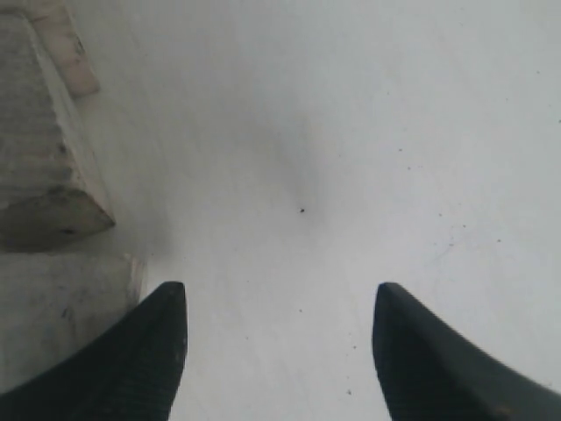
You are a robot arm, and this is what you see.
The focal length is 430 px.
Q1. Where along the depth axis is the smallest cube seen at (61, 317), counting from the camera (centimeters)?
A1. 9.9

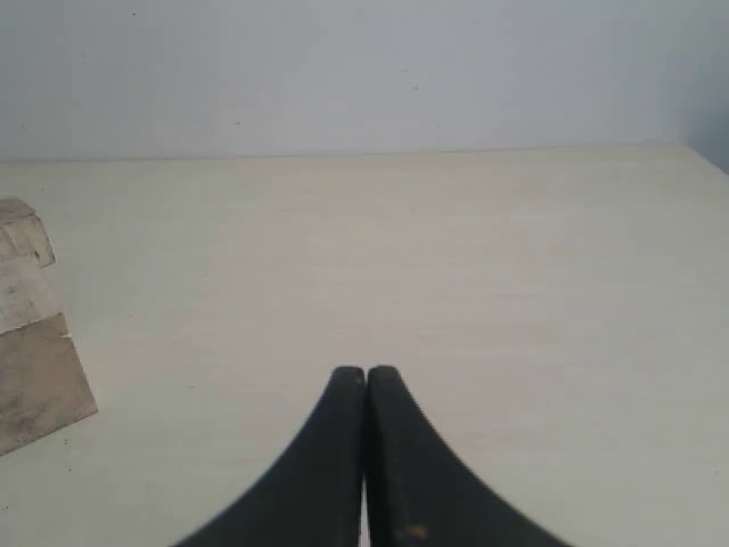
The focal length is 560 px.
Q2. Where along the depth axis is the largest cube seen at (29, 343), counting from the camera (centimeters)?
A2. 30.1

